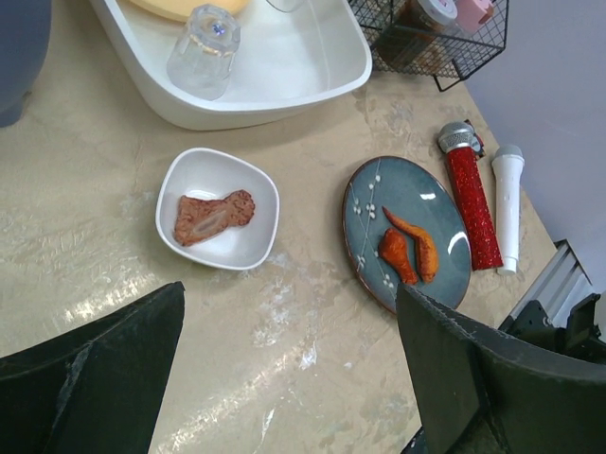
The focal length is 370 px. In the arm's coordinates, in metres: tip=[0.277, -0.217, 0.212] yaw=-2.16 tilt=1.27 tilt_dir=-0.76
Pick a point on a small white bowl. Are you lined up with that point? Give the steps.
Small white bowl: at (206, 174)
Where the gripper would land, going straight down: (184, 336)
Gap right in the picture ≈ -0.002 m
Gap up in the picture ≈ 0.143 m
Picture right, in the arm's axes = (cos(yaw), sin(yaw)) = (cos(-2.16), sin(-2.16)) = (-0.556, -0.831)
Picture up, in the arm's axes = (-sin(yaw), cos(yaw)) = (0.831, -0.556)
Move = gap right × picture right + gap up × picture up = -0.002 × (-0.556, -0.831) + 0.143 × (0.831, -0.556) = (0.120, -0.078) m
Target = tip + move = (0.277, -0.217) + (0.120, -0.078) = (0.397, -0.295) m
Length of the move = √(0.120² + (-0.078)²) = 0.143 m
Lined up (within 0.02 m)? 0.143 ≥ 0.02, so no
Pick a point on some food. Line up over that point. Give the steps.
Food: at (203, 219)
Where the gripper would land, going straight down: (184, 336)
Gap right in the picture ≈ 0.000 m
Gap up in the picture ≈ 0.099 m
Picture right, in the arm's axes = (cos(yaw), sin(yaw)) = (cos(-2.16), sin(-2.16)) = (-0.556, -0.831)
Picture up, in the arm's axes = (-sin(yaw), cos(yaw)) = (0.831, -0.556)
Move = gap right × picture right + gap up × picture up = 0.000 × (-0.556, -0.831) + 0.099 × (0.831, -0.556) = (0.082, -0.055) m
Target = tip + move = (0.277, -0.217) + (0.082, -0.055) = (0.359, -0.272) m
Length of the move = √(0.082² + (-0.055)²) = 0.099 m
Lined up before the move (within 0.02 m)? 0.099 ≥ 0.02, so no
